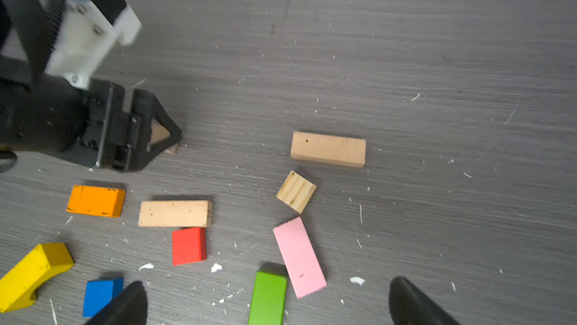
**To place the orange block at 99,201 at the horizontal centre of the image, should we move it left or right?
(A) right
(B) left**
(A) right

**Based on the image, is the red block at 188,239 more than 1 cm across?
(A) Yes
(B) No**
(A) Yes

**If the gripper fingers can only open to 6.2 cm, is the pink block at 290,232 narrow enough to fit between them?
(A) Yes
(B) No**
(A) Yes

**Does the yellow arch block at 49,260 need to move down or up in the image so that it reaches the orange block at 99,201?
(A) down
(B) up**
(B) up

**right or left: where does the yellow arch block at 49,260 have to go to get to the pink block at 290,232?
(A) left
(B) right**
(B) right

**Camera directions only: what left/right, up/down and forward/back move takes the yellow arch block at 49,260 to the red block at 188,239?
(A) 14.0 cm left; 2.1 cm down; 0.2 cm back
(B) 14.0 cm right; 2.1 cm up; 0.2 cm back
(C) 14.0 cm right; 2.1 cm down; 0.2 cm back
(D) 14.0 cm left; 2.1 cm up; 0.2 cm back**
(B) 14.0 cm right; 2.1 cm up; 0.2 cm back

